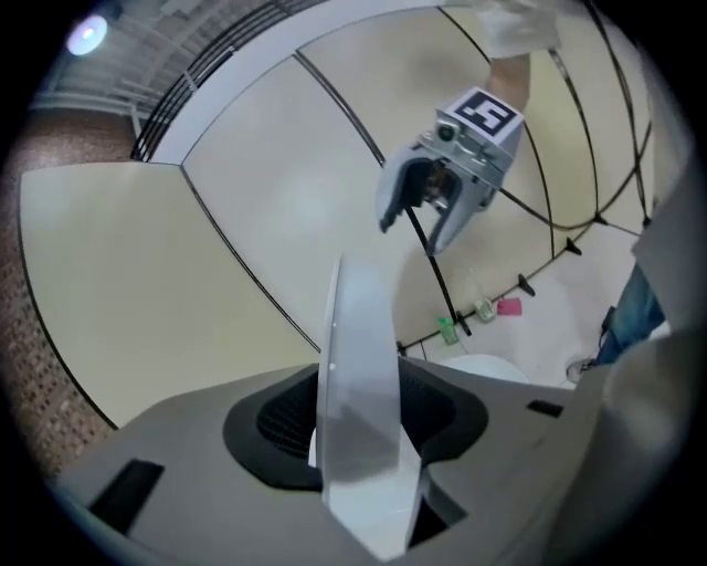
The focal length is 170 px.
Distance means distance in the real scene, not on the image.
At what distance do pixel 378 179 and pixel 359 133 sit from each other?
0.712 ft

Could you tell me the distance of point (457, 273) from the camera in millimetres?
841

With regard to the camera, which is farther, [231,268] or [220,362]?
[231,268]

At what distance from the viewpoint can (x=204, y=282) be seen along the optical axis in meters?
0.578

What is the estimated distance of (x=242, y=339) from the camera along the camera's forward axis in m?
0.627

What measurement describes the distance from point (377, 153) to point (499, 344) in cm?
114.5

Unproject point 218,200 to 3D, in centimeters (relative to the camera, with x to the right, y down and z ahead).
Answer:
(-72.1, -40.5, 67.9)

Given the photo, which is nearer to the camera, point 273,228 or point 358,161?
point 358,161

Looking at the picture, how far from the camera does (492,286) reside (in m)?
0.873

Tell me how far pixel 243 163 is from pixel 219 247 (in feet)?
1.439

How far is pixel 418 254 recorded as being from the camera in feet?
2.624

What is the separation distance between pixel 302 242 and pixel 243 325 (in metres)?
0.481

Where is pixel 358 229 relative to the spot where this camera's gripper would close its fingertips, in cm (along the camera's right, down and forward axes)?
(0.1, -27.8, 64.3)

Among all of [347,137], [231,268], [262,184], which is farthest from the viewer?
[231,268]

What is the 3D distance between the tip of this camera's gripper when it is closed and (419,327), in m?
1.011

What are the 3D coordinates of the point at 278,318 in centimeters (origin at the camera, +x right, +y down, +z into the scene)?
(-44.6, 23.5, 90.0)

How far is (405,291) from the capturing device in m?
0.890

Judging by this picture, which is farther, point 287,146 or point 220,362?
point 287,146

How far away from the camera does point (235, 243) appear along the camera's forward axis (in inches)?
30.77

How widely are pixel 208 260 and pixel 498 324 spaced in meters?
1.599

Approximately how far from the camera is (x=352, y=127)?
55.8 cm

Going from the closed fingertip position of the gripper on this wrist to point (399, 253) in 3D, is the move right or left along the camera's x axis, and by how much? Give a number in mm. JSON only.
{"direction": "right", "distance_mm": 201}

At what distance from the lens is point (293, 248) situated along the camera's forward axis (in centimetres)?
79.4

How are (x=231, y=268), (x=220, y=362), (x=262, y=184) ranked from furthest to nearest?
(x=231, y=268), (x=262, y=184), (x=220, y=362)

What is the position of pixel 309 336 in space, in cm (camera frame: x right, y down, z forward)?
(-30.4, 38.3, 104.0)

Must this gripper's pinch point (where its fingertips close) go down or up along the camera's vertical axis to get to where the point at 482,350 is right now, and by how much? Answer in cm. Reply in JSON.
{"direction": "down", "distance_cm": 35.2}

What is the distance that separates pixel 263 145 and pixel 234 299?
727 mm
